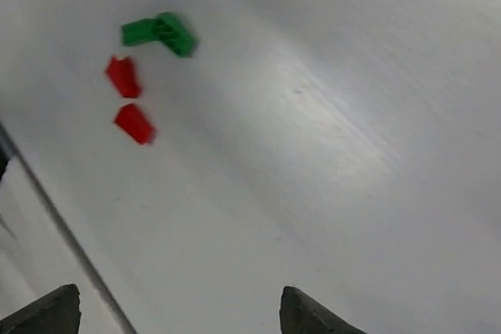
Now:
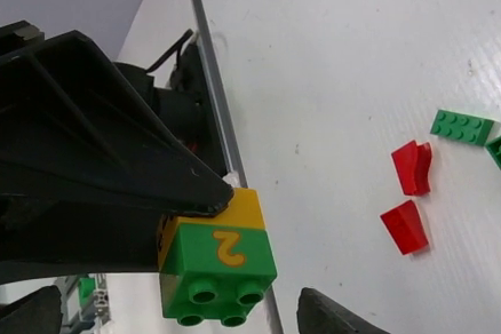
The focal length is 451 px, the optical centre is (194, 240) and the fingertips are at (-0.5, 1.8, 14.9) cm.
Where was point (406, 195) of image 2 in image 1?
[125, 98]
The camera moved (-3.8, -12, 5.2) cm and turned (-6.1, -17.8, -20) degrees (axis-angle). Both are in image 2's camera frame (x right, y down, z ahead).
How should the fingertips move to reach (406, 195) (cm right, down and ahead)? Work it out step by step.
Match in image 1: (125, 98)
Lens distortion: small
Without the rotation = (125, 98) rotated by (6.1, 17.8, 20) degrees = (329, 50)
Parallax in y = 50 - 195 = -145 px
Pixels from centre = 50 - 240 = -190 px
Depth = (focal length * move down - pixels from centre * move ahead) / parallax = (451 * (-12) - (-190) * 5.2) / (-145) = (-5412 - (-988)) / (-145) = -4424 / (-145) = 30.5 cm
Right of the camera ~ 14.5 cm
Down from the camera ~ -3.1 cm
Offset = (right, down, depth) - fingertips = (14.5, -3.1, 30.5) - (-0.5, 1.8, 14.9) = (15.0, -4.9, 15.6) cm
Between the fingers? no
